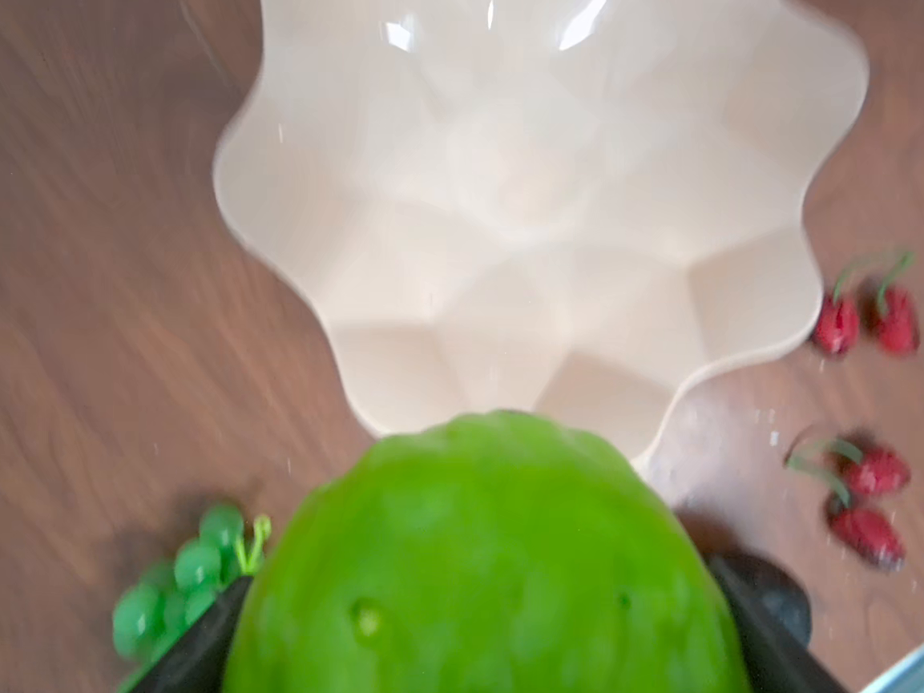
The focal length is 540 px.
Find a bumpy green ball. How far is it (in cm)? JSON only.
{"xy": [477, 580], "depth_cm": 6.2}
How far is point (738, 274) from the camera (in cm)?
23.7
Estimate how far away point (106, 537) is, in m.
0.259
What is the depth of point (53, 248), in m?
0.249
